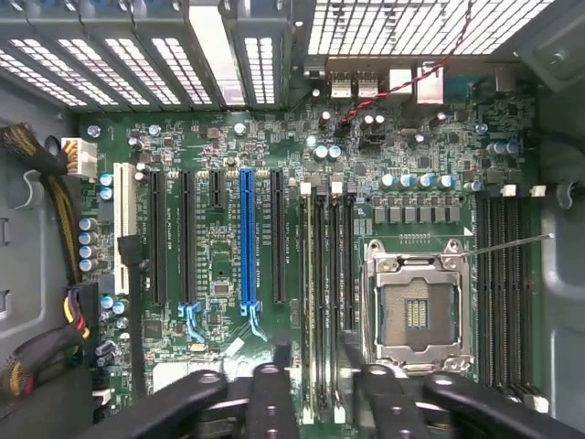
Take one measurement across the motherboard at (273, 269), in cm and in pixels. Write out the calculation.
Physical span ≈ 31.7 cm
Edge pixels: (86, 276), (537, 260)
Apparent span = √((537 − 86)² + (276 − 260)²) = 451 px
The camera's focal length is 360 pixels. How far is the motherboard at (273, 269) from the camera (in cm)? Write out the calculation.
Distance = focal length × physical span ÷ apparent span = 360 × 31.7 ÷ 451 = 25.3 cm
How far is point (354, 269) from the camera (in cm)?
24.9
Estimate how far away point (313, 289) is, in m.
0.25
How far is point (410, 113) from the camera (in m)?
0.24
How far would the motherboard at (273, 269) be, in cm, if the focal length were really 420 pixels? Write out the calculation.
Distance = focal length × physical span ÷ apparent span = 420 × 31.7 ÷ 451 = 29.5 cm
